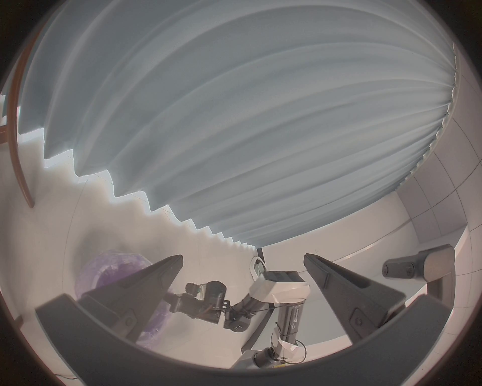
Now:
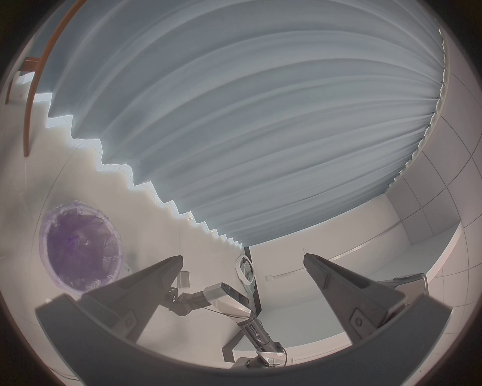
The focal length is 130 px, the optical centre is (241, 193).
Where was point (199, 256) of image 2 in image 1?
[218, 266]
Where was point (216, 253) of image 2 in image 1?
[232, 259]
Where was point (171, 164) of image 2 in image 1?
[189, 193]
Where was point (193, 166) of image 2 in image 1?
[211, 188]
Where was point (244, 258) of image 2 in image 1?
[257, 260]
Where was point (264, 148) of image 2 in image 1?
[284, 170]
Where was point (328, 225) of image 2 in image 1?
[340, 224]
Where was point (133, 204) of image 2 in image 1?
[153, 229]
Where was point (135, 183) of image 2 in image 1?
[152, 209]
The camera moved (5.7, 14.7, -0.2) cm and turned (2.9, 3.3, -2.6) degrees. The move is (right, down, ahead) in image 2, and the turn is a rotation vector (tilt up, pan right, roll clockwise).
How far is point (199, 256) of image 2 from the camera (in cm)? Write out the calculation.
Match in image 1: (218, 266)
Lens distortion: too large to triangulate
Depth by eye: about 98.7 cm
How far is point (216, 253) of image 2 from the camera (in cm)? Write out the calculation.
Match in image 1: (232, 259)
Lens distortion: too large to triangulate
Depth by eye: about 125.9 cm
